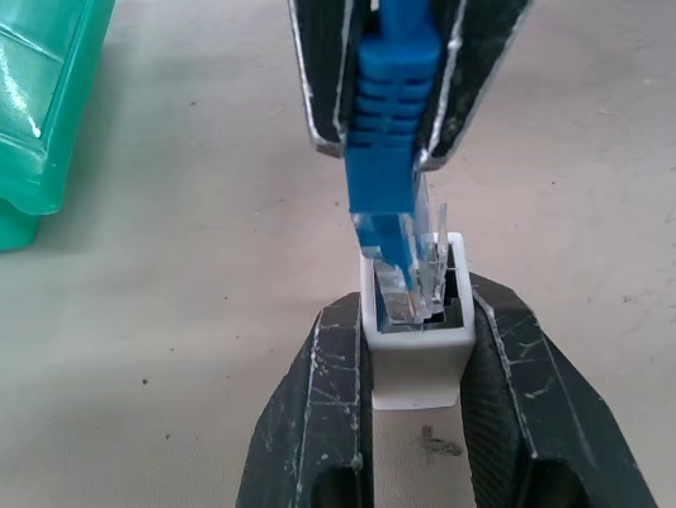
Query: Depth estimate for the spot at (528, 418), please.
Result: 5.9 centimeters
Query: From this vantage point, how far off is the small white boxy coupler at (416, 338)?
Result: 7.9 centimeters
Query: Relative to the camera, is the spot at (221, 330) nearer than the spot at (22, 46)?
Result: yes
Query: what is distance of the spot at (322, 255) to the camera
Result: 12.0 centimeters
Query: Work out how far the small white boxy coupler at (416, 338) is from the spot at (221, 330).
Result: 5.1 centimeters
